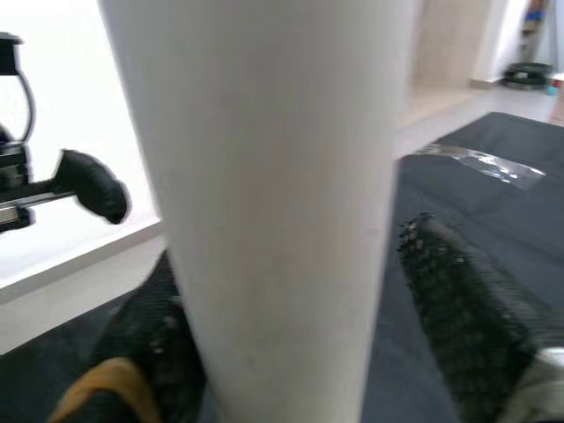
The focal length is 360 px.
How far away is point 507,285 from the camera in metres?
0.063

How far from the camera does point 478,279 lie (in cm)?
6.6

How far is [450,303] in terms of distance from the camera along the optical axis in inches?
2.69

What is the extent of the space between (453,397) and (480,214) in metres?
0.429

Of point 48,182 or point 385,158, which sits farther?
point 48,182

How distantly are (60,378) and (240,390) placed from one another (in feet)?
0.842

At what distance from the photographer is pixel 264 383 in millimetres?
64

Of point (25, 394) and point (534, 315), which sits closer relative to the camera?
point (534, 315)

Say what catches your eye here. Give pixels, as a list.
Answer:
- leg (273, 203)

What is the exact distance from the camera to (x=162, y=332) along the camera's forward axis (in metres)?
0.060

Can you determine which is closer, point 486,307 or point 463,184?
point 486,307

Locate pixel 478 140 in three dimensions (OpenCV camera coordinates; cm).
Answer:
(33.7, -12.1, 62.7)

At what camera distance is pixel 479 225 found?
0.426 m

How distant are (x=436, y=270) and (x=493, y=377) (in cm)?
2.2

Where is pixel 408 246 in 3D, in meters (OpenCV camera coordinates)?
(0.030, 0.009, 0.088)

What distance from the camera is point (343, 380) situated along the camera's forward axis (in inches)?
2.82

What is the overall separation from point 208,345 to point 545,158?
666 millimetres

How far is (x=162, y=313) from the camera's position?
62mm
